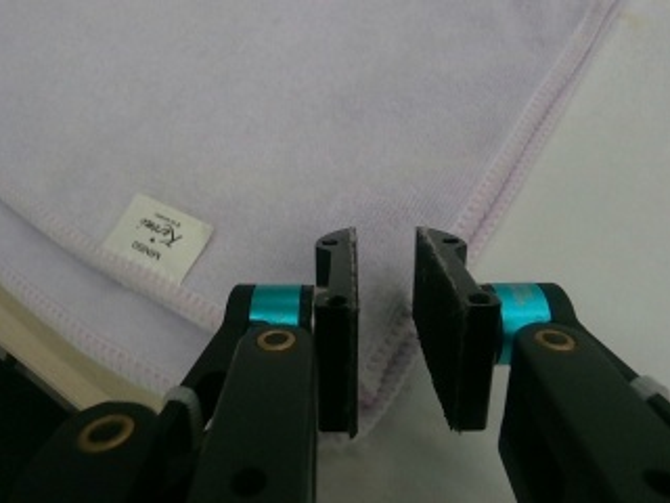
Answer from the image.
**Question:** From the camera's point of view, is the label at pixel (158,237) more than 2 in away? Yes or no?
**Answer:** Yes

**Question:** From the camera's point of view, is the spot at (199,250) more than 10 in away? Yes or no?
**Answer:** No

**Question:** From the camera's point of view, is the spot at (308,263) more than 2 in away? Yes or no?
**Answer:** Yes

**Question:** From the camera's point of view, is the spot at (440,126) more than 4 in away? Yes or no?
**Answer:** Yes

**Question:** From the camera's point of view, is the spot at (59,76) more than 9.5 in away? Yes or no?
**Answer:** No

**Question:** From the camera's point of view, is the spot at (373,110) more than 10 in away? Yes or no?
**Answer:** No

